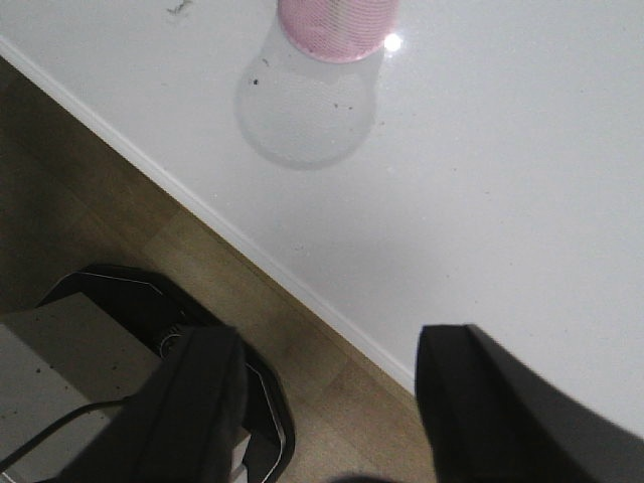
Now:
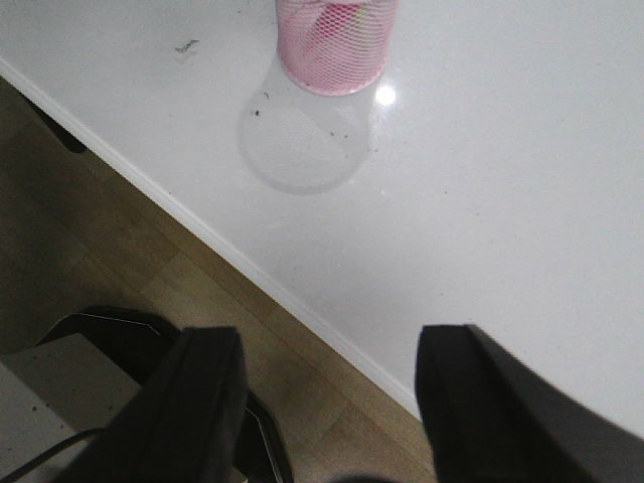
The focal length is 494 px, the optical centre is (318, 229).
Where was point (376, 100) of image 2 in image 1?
[383, 68]
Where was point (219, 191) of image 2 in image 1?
[217, 167]
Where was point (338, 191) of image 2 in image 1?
[342, 167]
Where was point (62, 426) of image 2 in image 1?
[67, 387]
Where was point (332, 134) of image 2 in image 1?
[336, 105]
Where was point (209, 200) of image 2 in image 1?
[207, 176]
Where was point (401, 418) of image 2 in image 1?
hidden
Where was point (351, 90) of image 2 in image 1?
[357, 56]
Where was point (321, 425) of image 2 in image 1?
[321, 380]
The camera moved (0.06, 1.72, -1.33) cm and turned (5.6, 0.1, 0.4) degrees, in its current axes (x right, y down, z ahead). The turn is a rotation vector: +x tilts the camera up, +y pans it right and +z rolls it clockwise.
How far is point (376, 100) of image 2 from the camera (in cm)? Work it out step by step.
In image 1: (383, 68)
Lens distortion: small
Corrected for the turn = (383, 68) rotated by (-5.6, -0.1, -0.4) degrees = (379, 120)
Parallax in y = 120 - 100 = 20 px
Pixels from centre = 120 - 229 = -109 px
Depth = (focal length * move down - pixels from centre * move ahead) / parallax = (494 * 1.72 - (-109) * (-1.33)) / 20 = (849.68 - 144.97) / 20 = 704.71 / 20 = 35.2 cm
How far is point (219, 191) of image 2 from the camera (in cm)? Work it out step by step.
In image 1: (217, 167)
Lens distortion: small
Corrected for the turn = (217, 167) rotated by (-5.6, -0.1, -0.4) degrees = (217, 216)
Parallax in y = 216 - 191 = 25 px
Pixels from centre = 216 - 229 = -13 px
Depth = (focal length * move down - pixels from centre * move ahead) / parallax = (494 * 1.72 - (-13) * (-1.33)) / 25 = (849.68 - 17.29) / 25 = 832.39 / 25 = 33.3 cm
